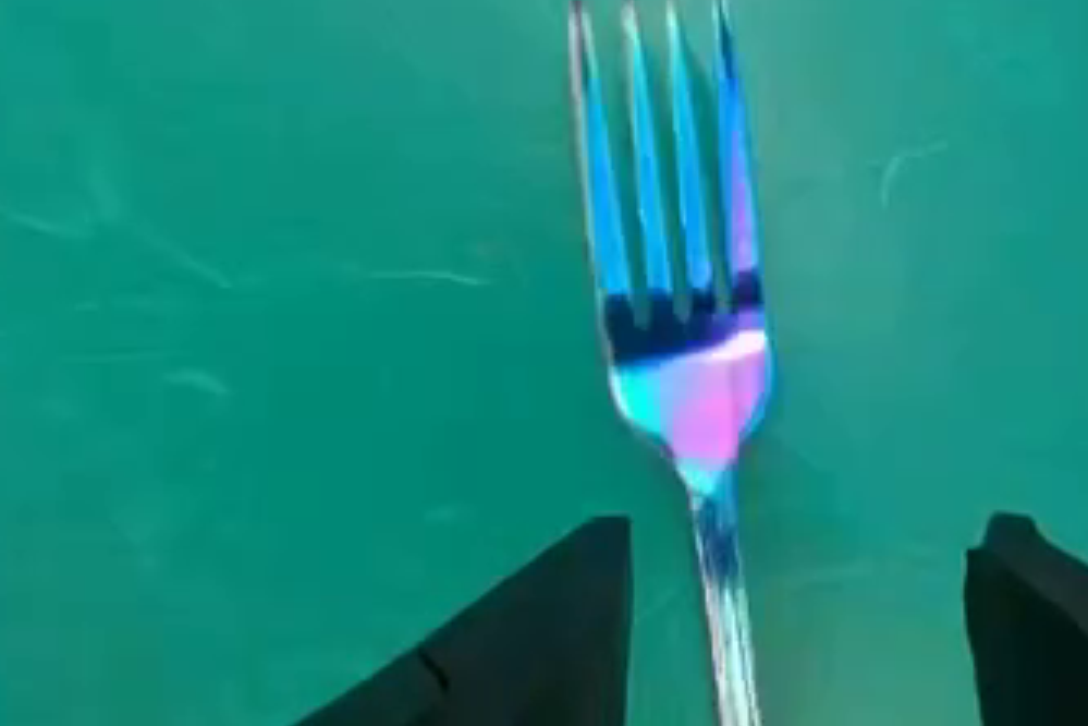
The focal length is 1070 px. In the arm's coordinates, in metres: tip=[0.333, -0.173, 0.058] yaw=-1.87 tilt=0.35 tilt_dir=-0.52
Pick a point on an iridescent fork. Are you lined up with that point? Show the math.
Iridescent fork: pixel (691, 380)
Going straight down, the gripper lands at: (735, 499)
Offset right in the image ≈ -0.007 m
Offset up in the image ≈ 0.018 m
Image right, in the arm's axes = (cos(yaw), sin(yaw)) = (cos(-1.87), sin(-1.87)) = (-0.295, -0.956)
Image up, in the arm's axes = (-sin(yaw), cos(yaw)) = (0.956, -0.295)
Move = offset right * image right + offset up * image up = -0.007 * (-0.295, -0.956) + 0.018 * (0.956, -0.295) = (0.019, 0.001) m
Target = tip + move = (0.333, -0.173) + (0.019, 0.001) = (0.352, -0.172) m
Length of the move = sqrt(0.019^2 + 0.001^2) = 0.019 m
Lined up (within 0.02 m)? 0.019 < 0.02, so yes
